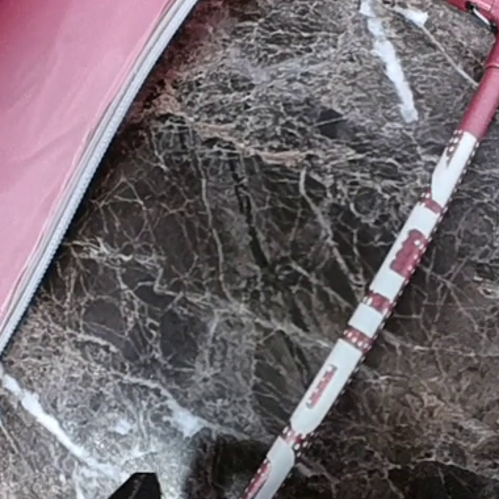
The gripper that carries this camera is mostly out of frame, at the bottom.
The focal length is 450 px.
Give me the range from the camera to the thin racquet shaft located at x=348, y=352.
9.2 centimetres

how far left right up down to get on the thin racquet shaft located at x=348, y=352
right: 1.2 centimetres, up: 3.2 centimetres

